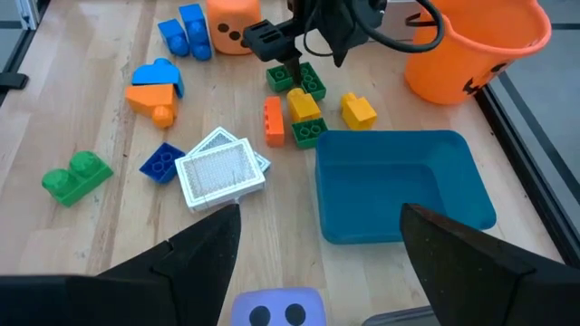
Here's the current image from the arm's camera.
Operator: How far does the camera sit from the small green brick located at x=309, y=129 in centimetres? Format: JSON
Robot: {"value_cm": 41.1}
